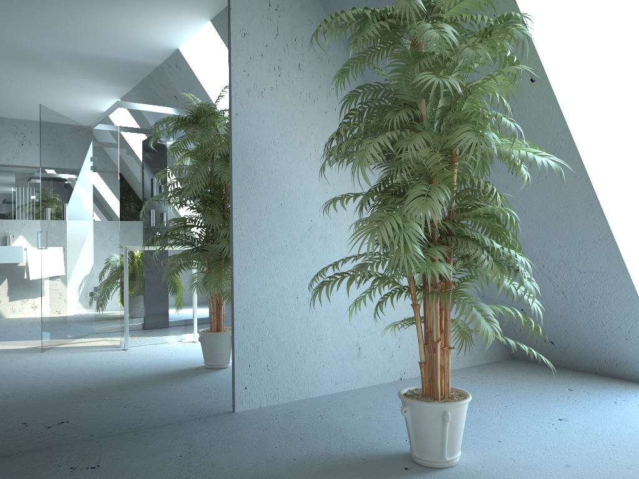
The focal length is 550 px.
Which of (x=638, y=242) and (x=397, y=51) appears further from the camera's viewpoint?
(x=638, y=242)

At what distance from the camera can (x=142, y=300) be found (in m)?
2.60

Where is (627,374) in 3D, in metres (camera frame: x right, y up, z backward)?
(1.87, -0.82, -3.37)

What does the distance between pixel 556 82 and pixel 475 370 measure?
1.97m

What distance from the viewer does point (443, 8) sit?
6.97ft

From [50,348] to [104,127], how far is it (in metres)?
1.00

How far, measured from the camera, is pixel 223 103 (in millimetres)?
2851

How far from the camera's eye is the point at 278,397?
2982 millimetres

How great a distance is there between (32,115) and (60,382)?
116 cm

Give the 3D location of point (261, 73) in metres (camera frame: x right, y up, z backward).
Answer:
(-0.31, 0.89, -2.96)

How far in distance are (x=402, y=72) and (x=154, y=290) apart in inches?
59.3

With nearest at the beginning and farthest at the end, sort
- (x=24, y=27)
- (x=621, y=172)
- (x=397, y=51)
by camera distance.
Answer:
1. (x=397, y=51)
2. (x=24, y=27)
3. (x=621, y=172)

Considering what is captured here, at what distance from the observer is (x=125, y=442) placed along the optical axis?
7.95 ft

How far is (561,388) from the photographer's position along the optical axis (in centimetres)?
322

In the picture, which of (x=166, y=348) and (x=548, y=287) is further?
(x=548, y=287)

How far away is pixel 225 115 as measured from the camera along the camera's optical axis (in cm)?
286

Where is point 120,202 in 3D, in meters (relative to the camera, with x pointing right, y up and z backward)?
(-0.92, 0.17, -2.55)

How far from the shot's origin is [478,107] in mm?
2121

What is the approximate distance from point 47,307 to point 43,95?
0.91 m

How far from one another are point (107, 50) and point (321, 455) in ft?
6.62

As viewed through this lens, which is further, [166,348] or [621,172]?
[621,172]

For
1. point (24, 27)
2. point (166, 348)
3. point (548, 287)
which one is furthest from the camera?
point (548, 287)

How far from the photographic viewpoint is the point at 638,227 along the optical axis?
2.95m
